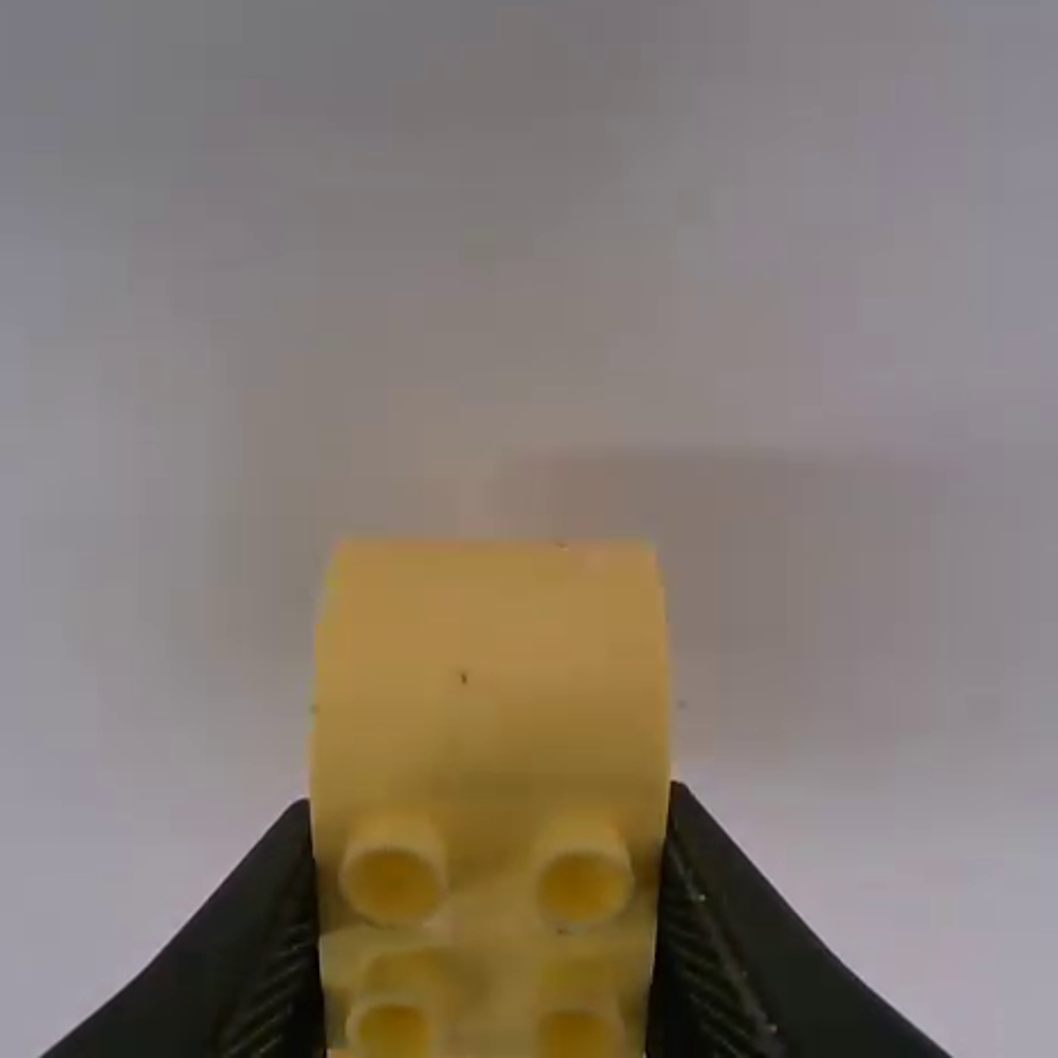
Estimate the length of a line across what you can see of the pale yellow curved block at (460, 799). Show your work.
Physical size ≈ 3.1 cm
Opposite edges: (311, 799), (664, 799)
Size in pixels = 664 - 311 = 353 px
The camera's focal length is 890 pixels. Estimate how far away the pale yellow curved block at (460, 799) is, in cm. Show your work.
Distance = focal length · physical size / size in pixels = 890 · 3.1 / 353 = 7.8 cm
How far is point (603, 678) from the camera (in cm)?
7.9
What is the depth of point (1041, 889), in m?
0.142
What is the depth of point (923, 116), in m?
0.091
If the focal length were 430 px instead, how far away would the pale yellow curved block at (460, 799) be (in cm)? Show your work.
Distance = focal length · physical size / size in pixels = 430 · 3.1 / 353 = 3.8 cm
